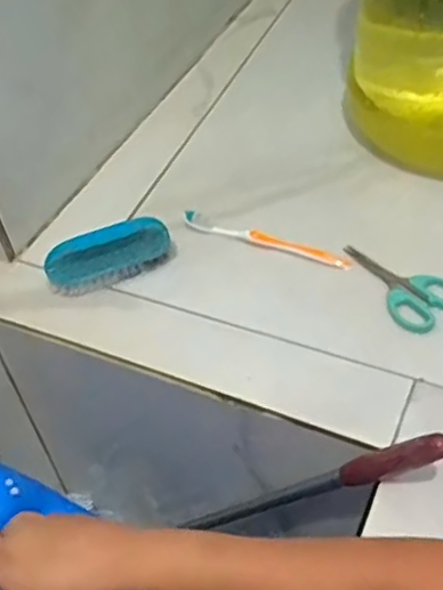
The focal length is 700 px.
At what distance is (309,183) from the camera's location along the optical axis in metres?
0.775

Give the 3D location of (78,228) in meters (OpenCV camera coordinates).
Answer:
(-0.153, -0.070, 0.755)

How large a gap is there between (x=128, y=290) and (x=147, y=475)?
0.288 metres

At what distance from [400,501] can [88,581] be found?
0.887ft

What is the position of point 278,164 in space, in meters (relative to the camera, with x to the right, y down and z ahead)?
(0.062, -0.141, 0.786)

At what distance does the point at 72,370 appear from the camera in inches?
29.99

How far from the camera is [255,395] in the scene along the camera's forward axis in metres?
0.577

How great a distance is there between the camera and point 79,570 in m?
0.339

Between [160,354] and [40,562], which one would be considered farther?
[160,354]

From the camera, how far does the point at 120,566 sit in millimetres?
337

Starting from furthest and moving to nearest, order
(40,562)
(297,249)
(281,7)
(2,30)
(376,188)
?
(281,7) → (376,188) → (297,249) → (2,30) → (40,562)

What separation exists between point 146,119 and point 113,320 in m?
0.289

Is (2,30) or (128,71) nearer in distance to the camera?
(2,30)

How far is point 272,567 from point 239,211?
0.487 meters

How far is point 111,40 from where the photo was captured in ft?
2.474

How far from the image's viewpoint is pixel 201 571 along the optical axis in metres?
0.330

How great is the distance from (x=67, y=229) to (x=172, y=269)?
0.136 metres

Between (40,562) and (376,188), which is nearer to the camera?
(40,562)

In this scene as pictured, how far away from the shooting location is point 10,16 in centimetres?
62.5

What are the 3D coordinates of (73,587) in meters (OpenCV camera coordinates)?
(-0.074, 0.145, 0.335)

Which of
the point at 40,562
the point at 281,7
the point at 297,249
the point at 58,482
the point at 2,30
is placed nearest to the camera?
the point at 40,562

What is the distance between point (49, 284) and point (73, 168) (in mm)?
139

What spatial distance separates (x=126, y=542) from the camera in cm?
34.6
